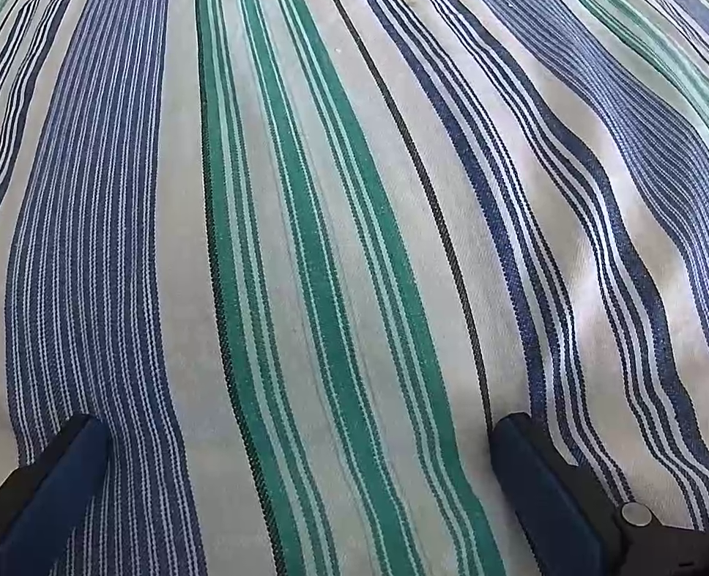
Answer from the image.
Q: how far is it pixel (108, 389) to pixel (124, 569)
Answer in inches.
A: 1.8
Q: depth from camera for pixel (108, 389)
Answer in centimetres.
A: 9.7
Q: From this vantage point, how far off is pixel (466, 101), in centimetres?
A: 14.7
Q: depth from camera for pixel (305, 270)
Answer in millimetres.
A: 114
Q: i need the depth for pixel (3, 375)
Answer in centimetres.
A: 9.5
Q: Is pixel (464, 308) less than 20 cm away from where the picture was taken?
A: yes
